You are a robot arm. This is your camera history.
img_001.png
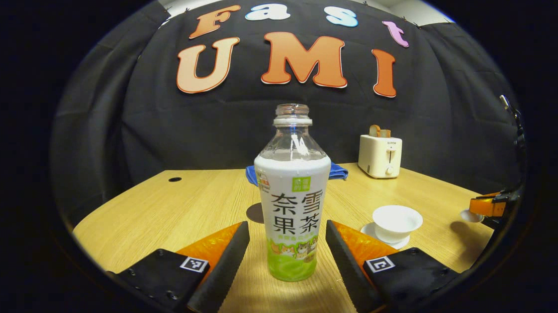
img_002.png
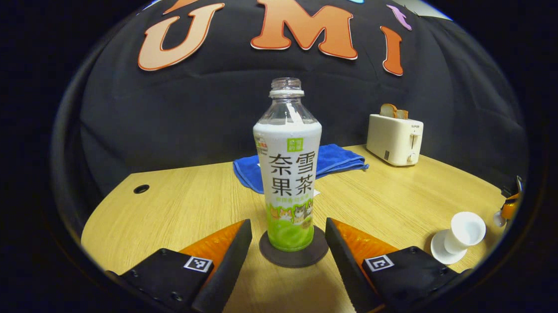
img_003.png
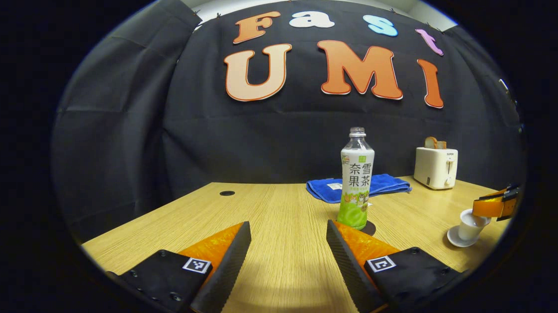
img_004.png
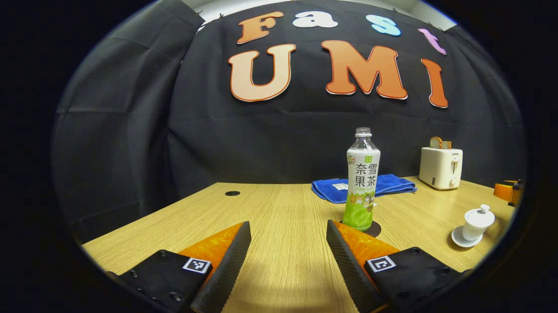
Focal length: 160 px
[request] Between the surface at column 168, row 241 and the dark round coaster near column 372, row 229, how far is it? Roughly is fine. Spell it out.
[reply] Fifteen inches
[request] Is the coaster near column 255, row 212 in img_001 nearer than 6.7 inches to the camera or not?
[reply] No
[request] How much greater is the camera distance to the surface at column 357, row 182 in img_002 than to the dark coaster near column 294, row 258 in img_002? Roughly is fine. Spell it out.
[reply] Seven inches
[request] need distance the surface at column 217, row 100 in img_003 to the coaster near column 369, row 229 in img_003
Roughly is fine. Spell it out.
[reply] Twenty-eight inches
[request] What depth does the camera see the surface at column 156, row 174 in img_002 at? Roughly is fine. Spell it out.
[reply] Sixteen inches
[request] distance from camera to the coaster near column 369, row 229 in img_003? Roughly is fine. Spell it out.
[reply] Nine inches
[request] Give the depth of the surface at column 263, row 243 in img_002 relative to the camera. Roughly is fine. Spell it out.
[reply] Seven inches
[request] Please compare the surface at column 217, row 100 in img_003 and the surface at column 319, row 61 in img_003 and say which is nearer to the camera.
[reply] The surface at column 319, row 61 in img_003
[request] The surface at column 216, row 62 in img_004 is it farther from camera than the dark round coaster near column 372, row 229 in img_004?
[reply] Yes
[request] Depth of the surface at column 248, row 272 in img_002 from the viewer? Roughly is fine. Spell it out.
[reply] Six inches
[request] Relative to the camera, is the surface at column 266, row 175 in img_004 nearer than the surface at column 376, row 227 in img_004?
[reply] No
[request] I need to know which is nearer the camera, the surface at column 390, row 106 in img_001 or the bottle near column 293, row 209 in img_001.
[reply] The bottle near column 293, row 209 in img_001
